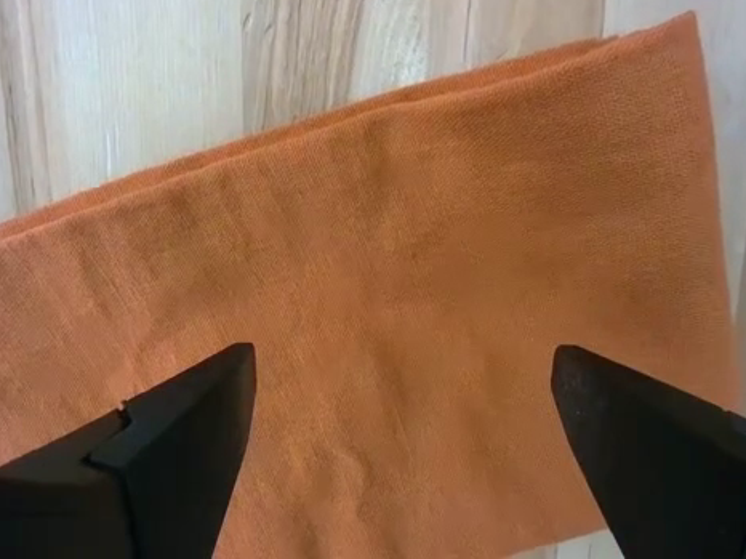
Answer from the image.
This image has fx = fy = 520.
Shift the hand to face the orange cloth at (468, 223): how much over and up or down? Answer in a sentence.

Correction is 1.5 centimeters right and 2.6 centimeters up.

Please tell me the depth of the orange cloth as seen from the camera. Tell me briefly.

Maybe 11.9 centimeters.

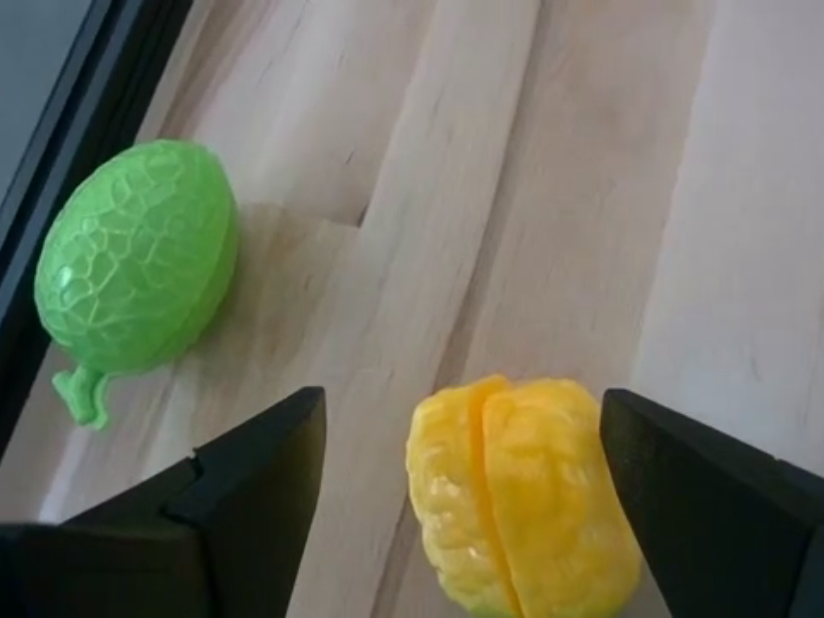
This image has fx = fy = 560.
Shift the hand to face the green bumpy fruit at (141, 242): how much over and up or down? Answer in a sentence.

Correction is 8.0 centimeters left and 2.4 centimeters up.

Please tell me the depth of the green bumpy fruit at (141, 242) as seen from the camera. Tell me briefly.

Maybe 14.0 centimeters.

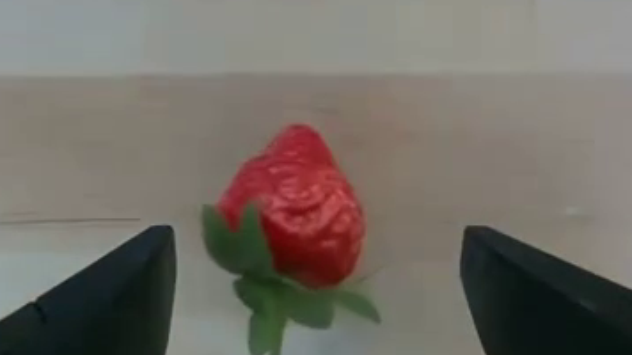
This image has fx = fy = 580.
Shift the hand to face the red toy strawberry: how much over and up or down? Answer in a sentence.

Correction is 1.0 centimeters left and 0.3 centimeters up.

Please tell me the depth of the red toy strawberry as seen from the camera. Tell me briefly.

Maybe 11.4 centimeters.

